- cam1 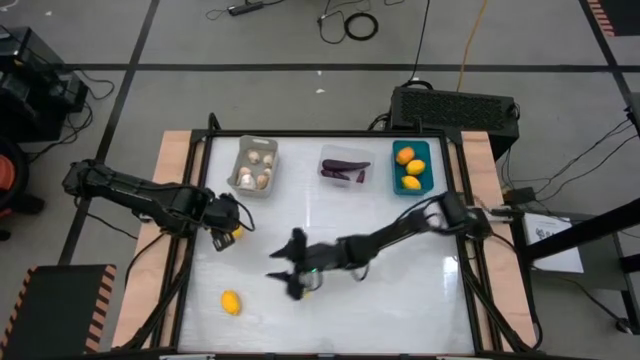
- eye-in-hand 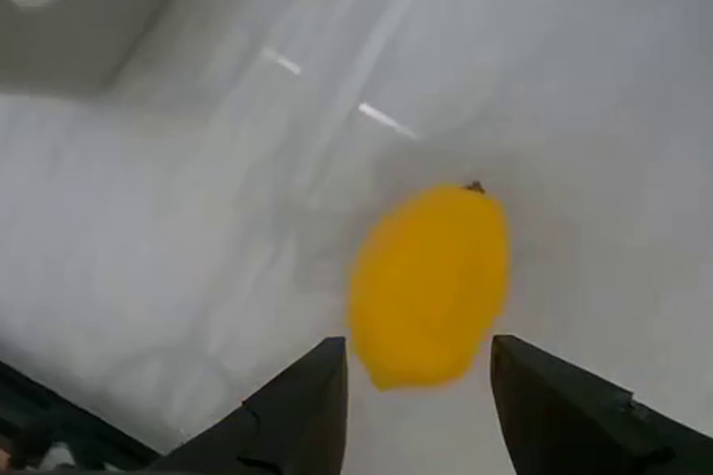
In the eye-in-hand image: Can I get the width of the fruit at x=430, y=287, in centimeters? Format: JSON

{"estimate_cm": 5.0}

